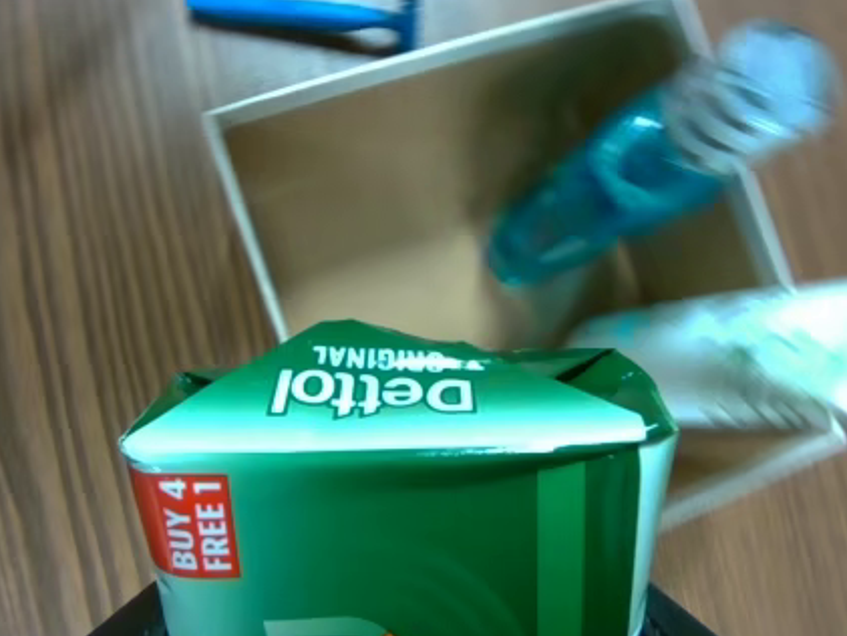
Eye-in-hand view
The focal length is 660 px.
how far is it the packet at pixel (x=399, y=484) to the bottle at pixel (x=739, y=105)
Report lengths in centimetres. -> 15.8 cm
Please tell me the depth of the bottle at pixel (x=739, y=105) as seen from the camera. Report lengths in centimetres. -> 16.8 cm
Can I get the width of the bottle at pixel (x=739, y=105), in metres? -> 0.040 m
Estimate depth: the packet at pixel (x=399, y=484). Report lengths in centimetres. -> 5.7 cm
